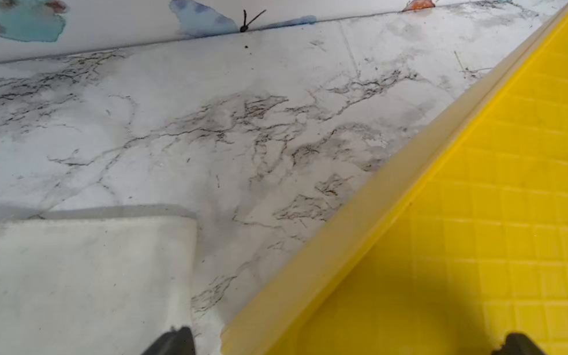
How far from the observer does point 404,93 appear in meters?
0.371

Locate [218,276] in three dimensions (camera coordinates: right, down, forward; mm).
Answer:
(-45, 67, 308)

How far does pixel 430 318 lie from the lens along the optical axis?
0.092 m

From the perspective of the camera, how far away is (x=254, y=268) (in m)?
0.313

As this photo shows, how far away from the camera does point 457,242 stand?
0.321ft

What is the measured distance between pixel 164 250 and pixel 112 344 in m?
0.060

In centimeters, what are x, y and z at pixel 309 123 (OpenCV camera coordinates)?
(2.5, -4.6, 34.8)

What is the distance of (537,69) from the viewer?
12.0cm

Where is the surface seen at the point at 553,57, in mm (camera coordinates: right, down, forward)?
(97, -40, 123)

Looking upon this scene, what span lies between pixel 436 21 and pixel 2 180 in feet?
1.347

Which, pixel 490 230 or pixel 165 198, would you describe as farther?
pixel 165 198

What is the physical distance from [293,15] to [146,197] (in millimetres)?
197

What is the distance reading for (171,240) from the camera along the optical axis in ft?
0.988

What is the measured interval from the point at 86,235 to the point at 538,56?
0.293 meters

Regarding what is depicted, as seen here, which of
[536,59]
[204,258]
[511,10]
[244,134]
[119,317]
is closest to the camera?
[536,59]

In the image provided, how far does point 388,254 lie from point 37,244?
27.2cm

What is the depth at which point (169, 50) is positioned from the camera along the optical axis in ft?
1.139

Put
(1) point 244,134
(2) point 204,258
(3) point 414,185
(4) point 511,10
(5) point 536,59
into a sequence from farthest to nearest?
(4) point 511,10 > (1) point 244,134 > (2) point 204,258 > (5) point 536,59 > (3) point 414,185

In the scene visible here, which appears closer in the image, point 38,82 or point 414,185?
point 414,185

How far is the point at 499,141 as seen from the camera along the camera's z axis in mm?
108

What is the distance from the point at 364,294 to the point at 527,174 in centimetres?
6.1

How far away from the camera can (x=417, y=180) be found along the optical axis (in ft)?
0.322

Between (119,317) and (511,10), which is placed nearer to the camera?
(119,317)
